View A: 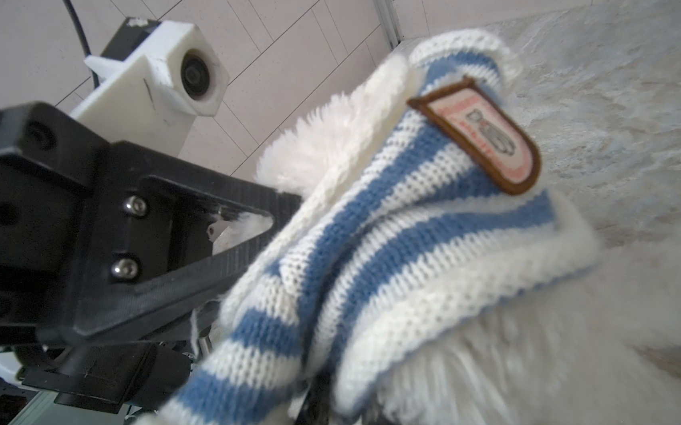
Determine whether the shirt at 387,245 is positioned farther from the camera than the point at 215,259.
No.
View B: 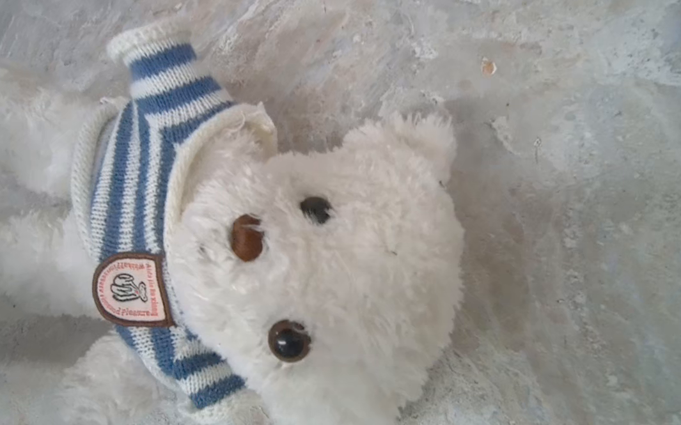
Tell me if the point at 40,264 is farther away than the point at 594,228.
Yes.
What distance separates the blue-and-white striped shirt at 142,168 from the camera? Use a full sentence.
The z-distance from the camera to the blue-and-white striped shirt at 142,168 is 20.5 cm.
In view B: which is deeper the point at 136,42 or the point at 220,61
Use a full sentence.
Comparing the point at 220,61 and the point at 136,42, the more distant object is the point at 220,61.
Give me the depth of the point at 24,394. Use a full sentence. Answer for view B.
Along the camera's viewing axis, the point at 24,394 is 31.3 cm out.
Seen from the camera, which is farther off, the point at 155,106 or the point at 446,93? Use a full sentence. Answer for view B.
Comparing the point at 155,106 with the point at 446,93, the object at greater depth is the point at 446,93.
